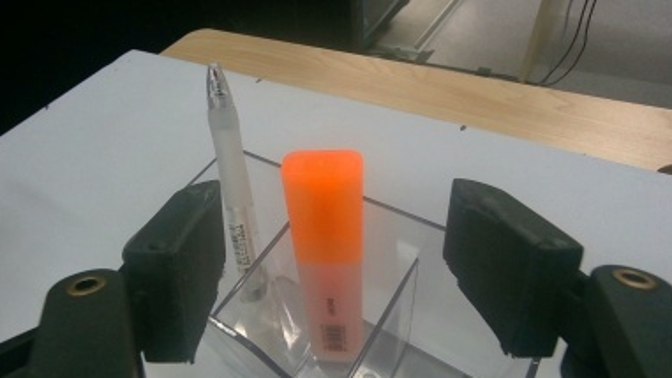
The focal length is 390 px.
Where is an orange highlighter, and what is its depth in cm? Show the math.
Position in the image: (323, 237)
Edges: (295, 255), (362, 255)
Size in the image = 362 - 295 = 67 px
Physical size ≈ 2.3 cm
Depth = focal length · physical size / size in the image = 390 · 2.3 / 67 = 13.4 cm
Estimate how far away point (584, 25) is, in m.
1.520
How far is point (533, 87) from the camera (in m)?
0.344
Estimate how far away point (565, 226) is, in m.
0.226
